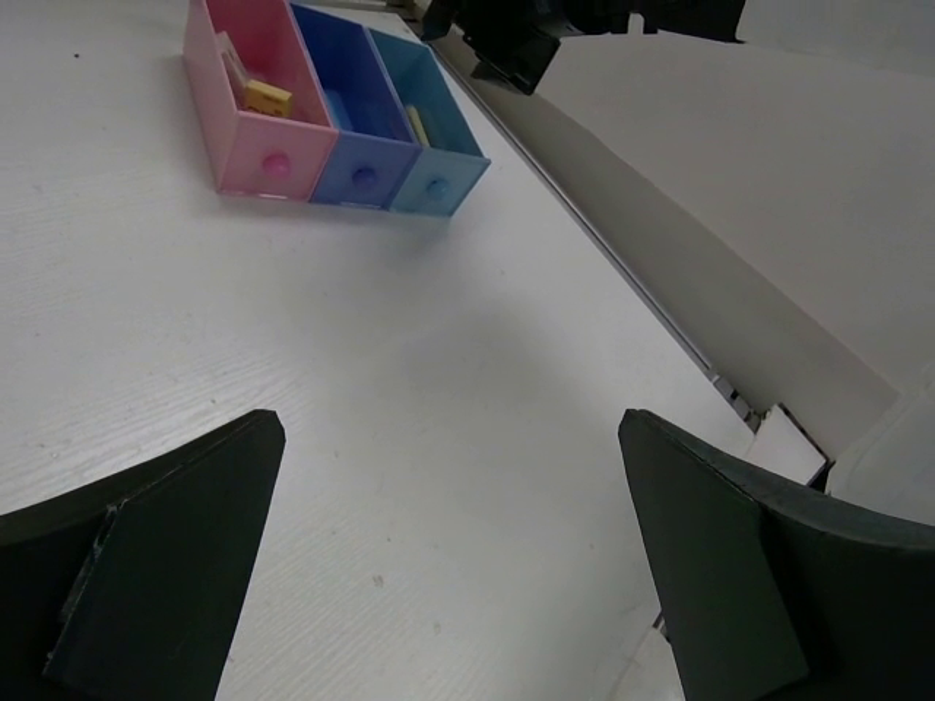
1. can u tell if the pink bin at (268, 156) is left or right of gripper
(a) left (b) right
(a)
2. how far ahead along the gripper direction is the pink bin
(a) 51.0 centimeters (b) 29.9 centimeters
(b)
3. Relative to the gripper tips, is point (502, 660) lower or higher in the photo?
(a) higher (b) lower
(b)
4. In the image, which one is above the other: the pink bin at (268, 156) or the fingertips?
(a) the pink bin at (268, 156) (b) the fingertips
(a)
